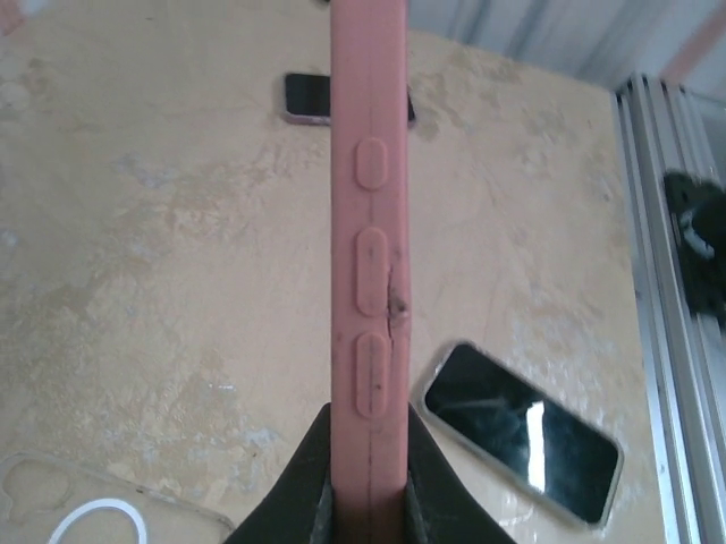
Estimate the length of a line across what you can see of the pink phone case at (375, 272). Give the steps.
Physical size: about 1.0 cm
Edge pixels: (332, 272), (408, 272)
Apparent size = 408 - 332 = 76 px
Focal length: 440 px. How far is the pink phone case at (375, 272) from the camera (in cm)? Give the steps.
Depth = focal length * physical size / apparent size = 440 * 1.0 / 76 = 5.8 cm
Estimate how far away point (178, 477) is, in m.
0.285
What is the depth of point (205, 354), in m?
0.329
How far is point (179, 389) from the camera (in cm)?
31.3
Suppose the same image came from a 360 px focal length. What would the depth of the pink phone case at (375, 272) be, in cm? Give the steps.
Depth = focal length * physical size / apparent size = 360 * 1.0 / 76 = 4.7 cm
